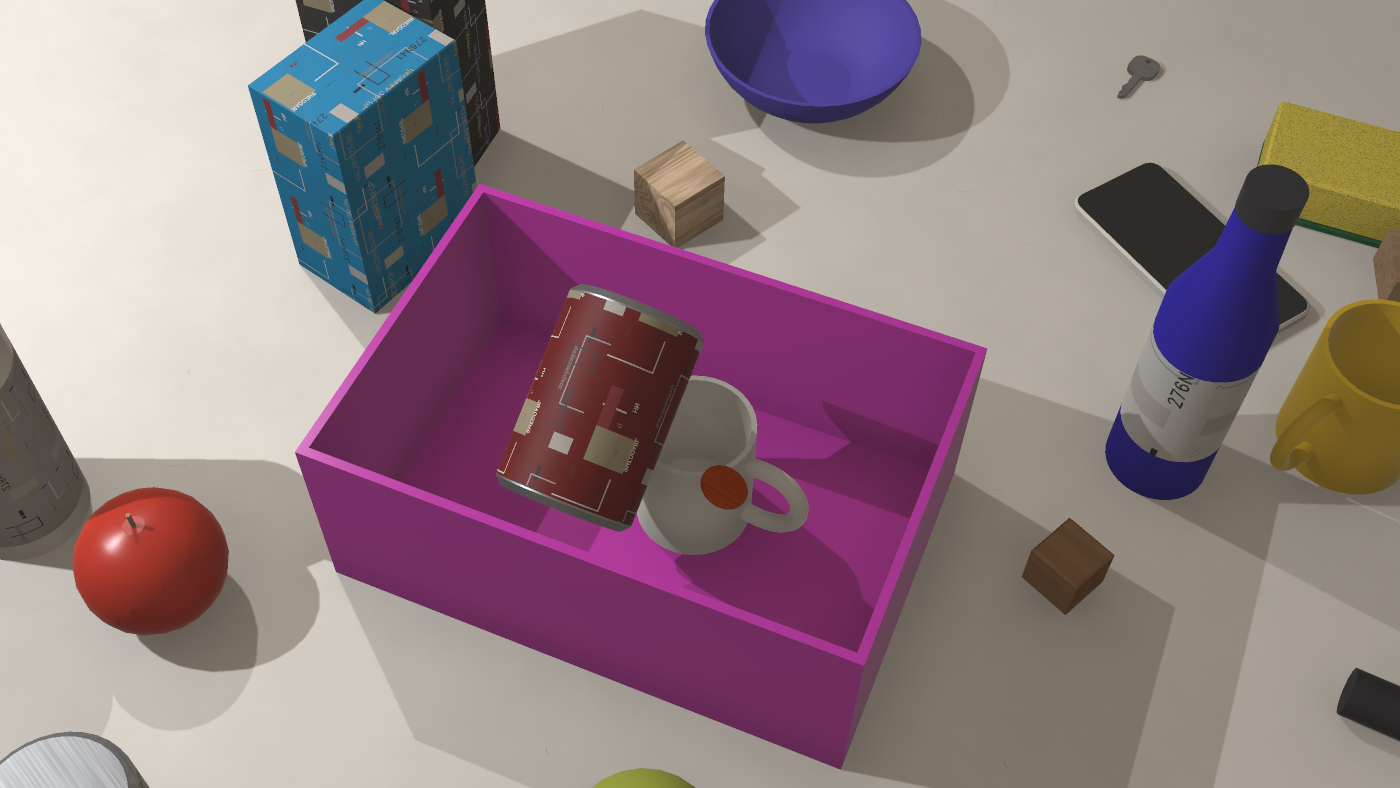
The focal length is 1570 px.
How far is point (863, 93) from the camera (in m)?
1.105
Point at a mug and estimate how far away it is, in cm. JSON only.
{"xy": [697, 447], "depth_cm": 91.1}
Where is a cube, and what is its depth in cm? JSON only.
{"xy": [679, 194], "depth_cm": 99.7}
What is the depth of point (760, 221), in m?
1.041
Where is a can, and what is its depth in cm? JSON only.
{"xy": [600, 407], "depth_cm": 76.8}
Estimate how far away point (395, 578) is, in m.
0.853
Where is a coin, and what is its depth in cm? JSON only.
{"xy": [724, 487], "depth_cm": 81.4}
